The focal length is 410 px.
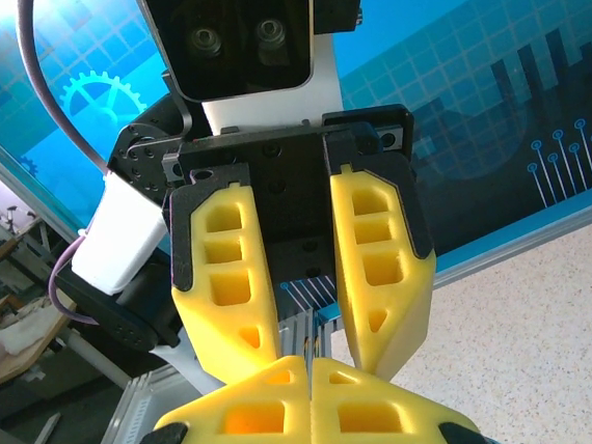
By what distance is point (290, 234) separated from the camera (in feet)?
0.556

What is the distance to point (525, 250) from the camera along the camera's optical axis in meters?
0.711

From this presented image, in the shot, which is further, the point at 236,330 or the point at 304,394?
the point at 236,330

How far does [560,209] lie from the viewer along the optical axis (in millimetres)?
748

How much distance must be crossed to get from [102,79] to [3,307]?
2297mm

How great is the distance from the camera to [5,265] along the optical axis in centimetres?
455.7

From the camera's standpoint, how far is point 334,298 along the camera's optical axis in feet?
2.954

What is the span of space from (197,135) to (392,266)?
0.161 metres

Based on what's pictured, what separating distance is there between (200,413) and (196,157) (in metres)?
0.100

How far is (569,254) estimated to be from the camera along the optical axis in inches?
25.41

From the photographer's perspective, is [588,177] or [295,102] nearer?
[295,102]

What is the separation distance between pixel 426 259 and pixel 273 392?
61 millimetres

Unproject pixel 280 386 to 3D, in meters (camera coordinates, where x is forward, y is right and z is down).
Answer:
(0.075, -0.003, 0.031)

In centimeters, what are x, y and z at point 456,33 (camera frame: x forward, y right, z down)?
(61.9, 24.7, -29.0)

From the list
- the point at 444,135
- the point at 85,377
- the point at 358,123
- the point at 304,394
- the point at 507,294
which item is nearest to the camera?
the point at 304,394

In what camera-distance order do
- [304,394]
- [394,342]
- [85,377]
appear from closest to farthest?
[304,394], [394,342], [85,377]

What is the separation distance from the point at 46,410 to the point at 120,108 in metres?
3.034

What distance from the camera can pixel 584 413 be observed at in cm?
46.8

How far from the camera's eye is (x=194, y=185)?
13.7cm

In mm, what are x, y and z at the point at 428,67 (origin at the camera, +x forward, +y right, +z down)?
(647, 212, -247)

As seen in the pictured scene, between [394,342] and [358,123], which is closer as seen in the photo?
[394,342]

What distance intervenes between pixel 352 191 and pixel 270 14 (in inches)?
2.24

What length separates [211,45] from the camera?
122mm
